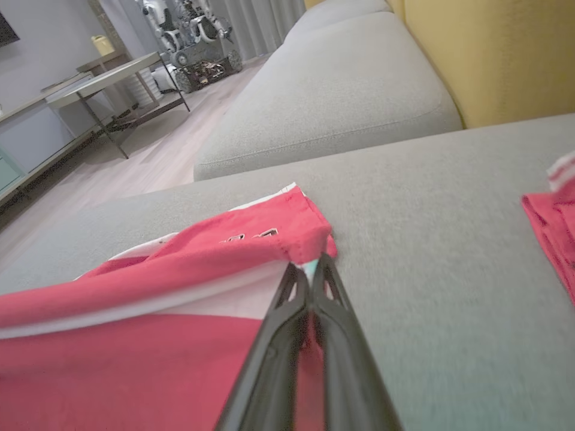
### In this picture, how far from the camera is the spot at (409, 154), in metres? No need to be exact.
0.34 metres

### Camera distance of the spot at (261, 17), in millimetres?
3342 millimetres

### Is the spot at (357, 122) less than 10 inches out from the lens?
nope

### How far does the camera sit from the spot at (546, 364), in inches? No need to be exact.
6 inches

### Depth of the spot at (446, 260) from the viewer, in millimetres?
207 millimetres

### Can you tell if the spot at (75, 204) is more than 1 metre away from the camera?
yep

